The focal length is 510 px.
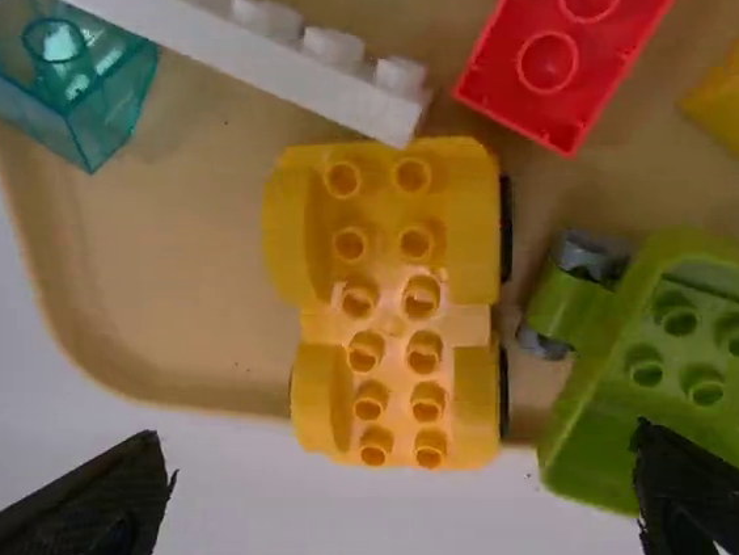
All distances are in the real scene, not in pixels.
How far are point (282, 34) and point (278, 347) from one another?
100mm

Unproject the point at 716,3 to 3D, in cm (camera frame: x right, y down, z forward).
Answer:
(7.8, -6.2, 10.9)

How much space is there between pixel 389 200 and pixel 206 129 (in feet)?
0.199

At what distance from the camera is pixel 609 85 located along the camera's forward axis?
11.0 centimetres

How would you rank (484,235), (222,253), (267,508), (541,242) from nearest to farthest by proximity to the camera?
(484,235)
(541,242)
(222,253)
(267,508)

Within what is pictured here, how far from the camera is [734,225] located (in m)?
0.129

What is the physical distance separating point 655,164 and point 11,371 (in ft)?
0.777

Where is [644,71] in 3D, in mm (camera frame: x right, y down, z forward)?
(66, -50, 118)

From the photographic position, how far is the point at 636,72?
0.390 feet

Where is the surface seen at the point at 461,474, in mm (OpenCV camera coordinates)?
(34, 72, 186)

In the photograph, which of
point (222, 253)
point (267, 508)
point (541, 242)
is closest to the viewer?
point (541, 242)

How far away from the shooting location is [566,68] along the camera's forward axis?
11.1 cm

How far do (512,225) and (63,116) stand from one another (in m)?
0.117

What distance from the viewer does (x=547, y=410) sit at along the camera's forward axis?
0.163 metres

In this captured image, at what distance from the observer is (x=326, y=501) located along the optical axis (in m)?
0.205

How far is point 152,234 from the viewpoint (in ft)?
0.538

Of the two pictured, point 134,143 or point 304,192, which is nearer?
point 304,192

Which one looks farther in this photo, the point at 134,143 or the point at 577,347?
the point at 134,143

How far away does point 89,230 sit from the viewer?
16.8 cm

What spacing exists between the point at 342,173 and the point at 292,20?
3.5 centimetres

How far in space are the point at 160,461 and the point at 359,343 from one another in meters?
0.056

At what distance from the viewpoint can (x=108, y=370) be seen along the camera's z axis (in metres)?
0.182

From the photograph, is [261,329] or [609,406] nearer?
[609,406]
